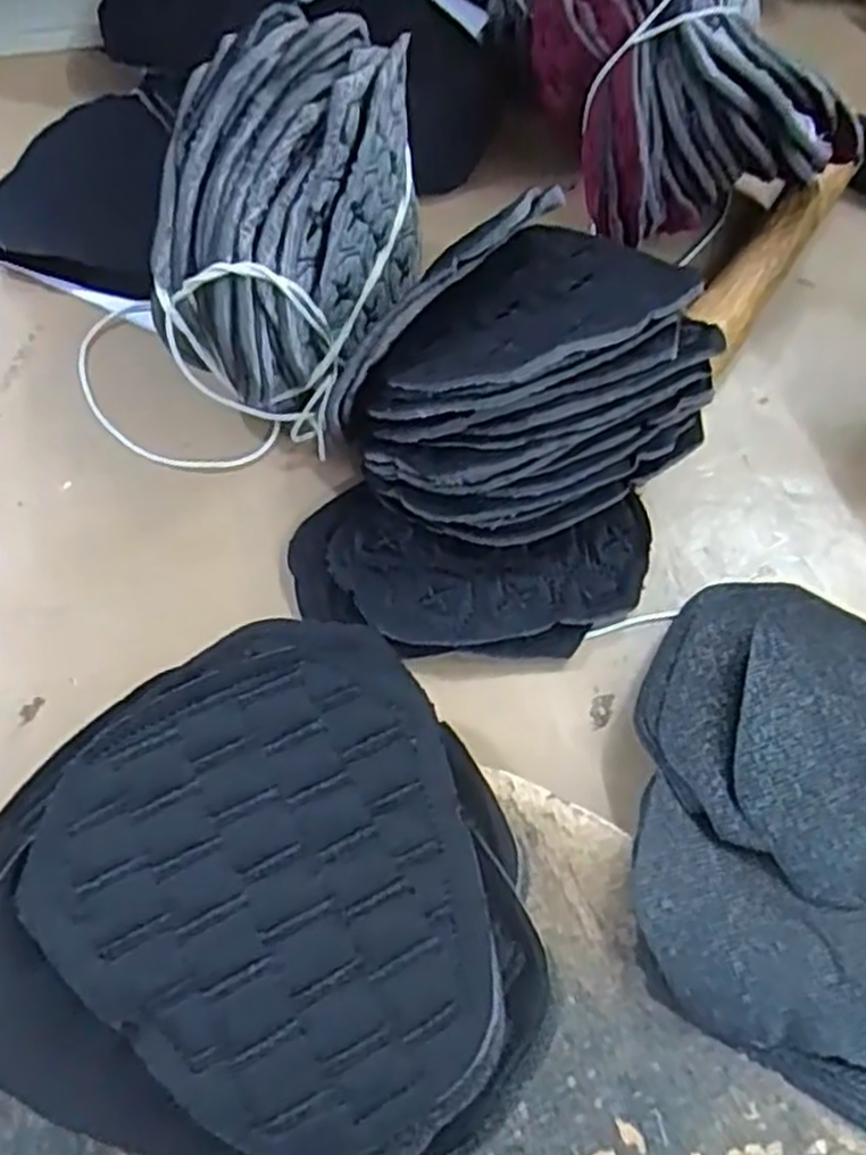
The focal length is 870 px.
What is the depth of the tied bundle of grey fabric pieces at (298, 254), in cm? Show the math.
Endpoints: (353, 16), (296, 441)
Physical span ~ 14.5 cm
Span in pixels = sqrt((353 - 296)**2 + (441 - 16)**2) = 429 px
Depth = focal length * physical span / span in pixels = 870 * 14.5 / 429 = 29.4 cm
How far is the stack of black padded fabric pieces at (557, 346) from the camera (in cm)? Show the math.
Endpoints: (622, 246), (451, 537)
Physical span ~ 11.2 cm
Span in pixels = sqrt((622 - 451)**2 + (537 - 246)**2) = 338 px
Depth = focal length * physical span / span in pixels = 870 * 11.2 / 338 = 28.8 cm
